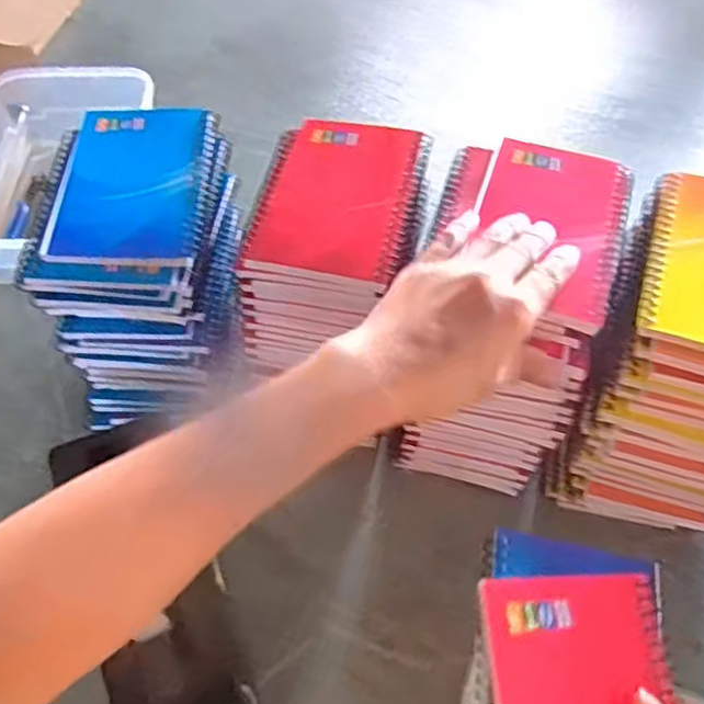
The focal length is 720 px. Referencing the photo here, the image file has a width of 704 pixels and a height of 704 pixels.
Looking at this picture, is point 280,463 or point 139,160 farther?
point 139,160

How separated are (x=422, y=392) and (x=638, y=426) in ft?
0.484

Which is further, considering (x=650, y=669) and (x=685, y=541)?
(x=685, y=541)

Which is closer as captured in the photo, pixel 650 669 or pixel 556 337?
pixel 650 669

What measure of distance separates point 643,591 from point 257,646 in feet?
0.807

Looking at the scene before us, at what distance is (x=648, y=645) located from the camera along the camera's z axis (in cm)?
31.9

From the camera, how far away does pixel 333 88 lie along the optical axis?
0.814m

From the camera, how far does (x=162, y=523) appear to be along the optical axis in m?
0.282

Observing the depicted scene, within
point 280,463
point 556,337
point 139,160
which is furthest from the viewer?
point 139,160

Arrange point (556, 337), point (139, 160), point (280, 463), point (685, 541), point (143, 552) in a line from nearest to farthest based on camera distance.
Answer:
point (143, 552), point (280, 463), point (556, 337), point (139, 160), point (685, 541)

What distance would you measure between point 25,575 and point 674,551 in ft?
1.362

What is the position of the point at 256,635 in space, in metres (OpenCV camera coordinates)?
(-0.061, 0.181, 0.463)

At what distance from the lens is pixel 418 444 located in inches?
19.82

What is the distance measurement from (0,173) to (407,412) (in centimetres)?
55.2

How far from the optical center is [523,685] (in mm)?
300

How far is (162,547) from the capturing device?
28.3 centimetres

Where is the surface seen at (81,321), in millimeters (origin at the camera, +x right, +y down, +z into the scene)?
(-174, -19, 463)

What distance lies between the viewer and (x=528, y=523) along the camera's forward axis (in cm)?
51.7

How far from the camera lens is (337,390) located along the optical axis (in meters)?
0.312

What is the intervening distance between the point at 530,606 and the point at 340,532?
21.3 cm

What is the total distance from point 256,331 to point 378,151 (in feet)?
0.456

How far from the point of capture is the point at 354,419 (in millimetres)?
315

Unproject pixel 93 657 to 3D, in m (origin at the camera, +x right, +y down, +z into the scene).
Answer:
(-0.099, 0.117, 0.278)
